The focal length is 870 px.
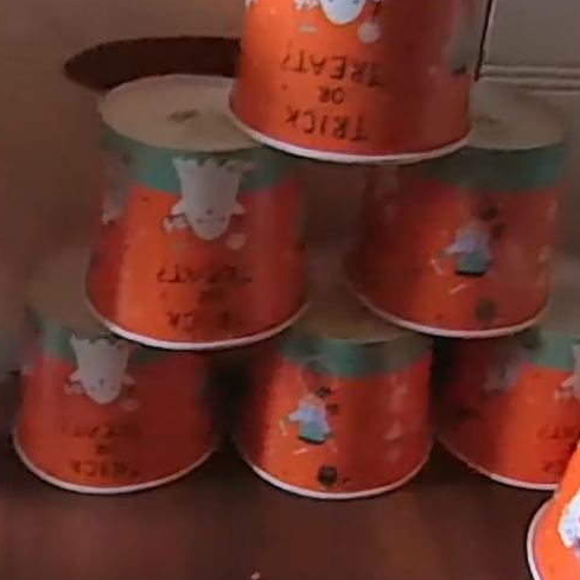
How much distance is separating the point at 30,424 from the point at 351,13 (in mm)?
385

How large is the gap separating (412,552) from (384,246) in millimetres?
223

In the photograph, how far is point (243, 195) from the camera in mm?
552

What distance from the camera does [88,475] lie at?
0.646 metres

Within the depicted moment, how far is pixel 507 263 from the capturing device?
60.1cm

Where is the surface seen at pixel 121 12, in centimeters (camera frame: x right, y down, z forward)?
(-19.8, -32.7, 103.0)

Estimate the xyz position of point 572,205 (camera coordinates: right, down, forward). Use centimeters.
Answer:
(28.0, -8.3, 85.0)

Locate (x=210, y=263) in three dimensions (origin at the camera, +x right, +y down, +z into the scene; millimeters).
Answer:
(-51, -17, 559)

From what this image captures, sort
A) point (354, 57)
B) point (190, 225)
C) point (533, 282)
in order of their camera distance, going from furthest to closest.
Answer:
point (533, 282) > point (190, 225) > point (354, 57)

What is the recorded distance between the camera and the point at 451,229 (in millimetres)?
594

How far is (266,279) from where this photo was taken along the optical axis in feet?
1.933

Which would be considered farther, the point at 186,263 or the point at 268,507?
the point at 268,507

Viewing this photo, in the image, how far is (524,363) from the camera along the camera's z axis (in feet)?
2.104

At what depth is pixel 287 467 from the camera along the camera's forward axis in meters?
0.649

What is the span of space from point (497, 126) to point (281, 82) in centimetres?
17.3

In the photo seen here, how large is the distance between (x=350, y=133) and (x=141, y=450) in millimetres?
285

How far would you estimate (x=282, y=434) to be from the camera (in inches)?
25.56

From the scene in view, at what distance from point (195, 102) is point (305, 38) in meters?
0.133

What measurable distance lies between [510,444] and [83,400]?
32.3cm

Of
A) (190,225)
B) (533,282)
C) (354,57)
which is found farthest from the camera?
(533,282)

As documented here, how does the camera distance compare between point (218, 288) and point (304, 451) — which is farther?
point (304, 451)

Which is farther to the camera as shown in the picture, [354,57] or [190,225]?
[190,225]

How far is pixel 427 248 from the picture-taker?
1.981ft
